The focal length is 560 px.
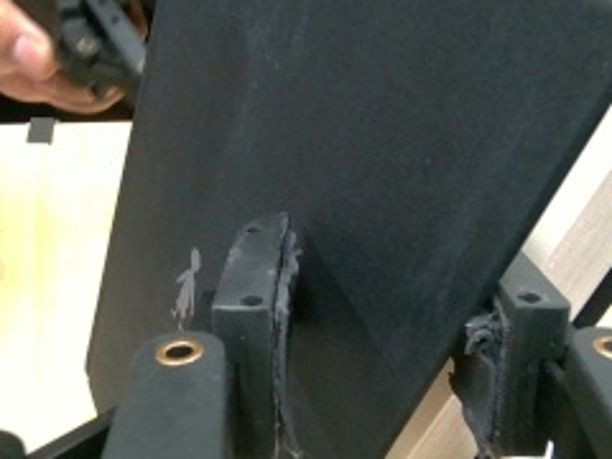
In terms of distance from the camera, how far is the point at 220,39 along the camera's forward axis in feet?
0.476

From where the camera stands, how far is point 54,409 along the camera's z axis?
0.307m

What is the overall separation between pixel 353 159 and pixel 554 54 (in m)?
0.036

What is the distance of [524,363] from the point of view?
2.76 inches

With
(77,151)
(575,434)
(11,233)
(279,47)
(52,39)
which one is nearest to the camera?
(575,434)

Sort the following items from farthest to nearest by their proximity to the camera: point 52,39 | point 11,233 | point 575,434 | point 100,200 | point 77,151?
point 77,151
point 100,200
point 11,233
point 52,39
point 575,434

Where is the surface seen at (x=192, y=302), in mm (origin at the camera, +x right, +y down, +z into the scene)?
(-36, 23, 178)

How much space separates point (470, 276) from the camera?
72 millimetres

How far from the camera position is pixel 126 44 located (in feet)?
0.724

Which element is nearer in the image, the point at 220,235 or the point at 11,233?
the point at 220,235

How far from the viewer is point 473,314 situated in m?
0.073

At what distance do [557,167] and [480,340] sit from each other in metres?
0.025

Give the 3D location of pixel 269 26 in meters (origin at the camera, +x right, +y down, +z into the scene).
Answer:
(-0.008, -0.042, 0.114)

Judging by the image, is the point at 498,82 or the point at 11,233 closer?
the point at 498,82

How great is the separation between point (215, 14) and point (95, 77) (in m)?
0.101

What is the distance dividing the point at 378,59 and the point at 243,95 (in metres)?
0.056

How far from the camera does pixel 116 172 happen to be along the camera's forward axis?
48.9 cm

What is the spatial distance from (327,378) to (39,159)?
46.0 cm

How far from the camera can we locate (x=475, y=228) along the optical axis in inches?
2.80

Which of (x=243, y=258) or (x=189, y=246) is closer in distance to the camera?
(x=243, y=258)

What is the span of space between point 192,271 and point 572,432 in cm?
13.0

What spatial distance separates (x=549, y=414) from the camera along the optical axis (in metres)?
0.071

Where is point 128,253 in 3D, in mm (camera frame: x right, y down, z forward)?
(-72, 10, 226)
